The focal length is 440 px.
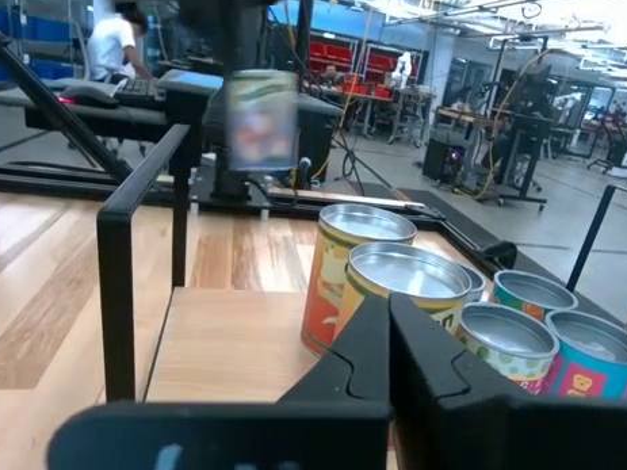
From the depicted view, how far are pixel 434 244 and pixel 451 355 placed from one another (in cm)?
66.8

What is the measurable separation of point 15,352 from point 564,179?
5480 millimetres

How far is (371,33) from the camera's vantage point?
434.1 centimetres

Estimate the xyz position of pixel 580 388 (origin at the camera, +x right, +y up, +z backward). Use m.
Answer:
(0.170, -0.098, -0.269)

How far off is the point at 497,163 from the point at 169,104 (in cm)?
367.9

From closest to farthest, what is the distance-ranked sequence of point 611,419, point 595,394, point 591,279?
point 611,419
point 595,394
point 591,279

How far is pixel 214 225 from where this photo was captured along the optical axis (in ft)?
2.161

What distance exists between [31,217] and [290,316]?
42.9 centimetres

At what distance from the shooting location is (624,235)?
3.668m

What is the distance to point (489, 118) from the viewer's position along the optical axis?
13.499 feet

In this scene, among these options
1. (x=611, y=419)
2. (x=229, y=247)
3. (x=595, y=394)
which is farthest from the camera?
(x=229, y=247)

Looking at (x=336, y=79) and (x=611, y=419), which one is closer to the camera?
(x=611, y=419)

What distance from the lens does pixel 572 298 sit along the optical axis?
1.088 feet

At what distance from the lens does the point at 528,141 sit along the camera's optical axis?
13.274 ft

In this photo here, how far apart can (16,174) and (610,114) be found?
506.0 centimetres

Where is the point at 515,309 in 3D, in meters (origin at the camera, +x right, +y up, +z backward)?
(0.152, -0.056, -0.322)

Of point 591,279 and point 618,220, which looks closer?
point 591,279

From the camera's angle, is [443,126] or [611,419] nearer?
[611,419]

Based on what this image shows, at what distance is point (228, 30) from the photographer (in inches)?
17.46

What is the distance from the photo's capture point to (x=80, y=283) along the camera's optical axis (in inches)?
18.05

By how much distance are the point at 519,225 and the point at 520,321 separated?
11.794ft

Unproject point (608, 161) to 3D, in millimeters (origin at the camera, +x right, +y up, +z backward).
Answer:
(3026, 750, -4326)

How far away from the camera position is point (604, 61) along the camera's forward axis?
4179 mm
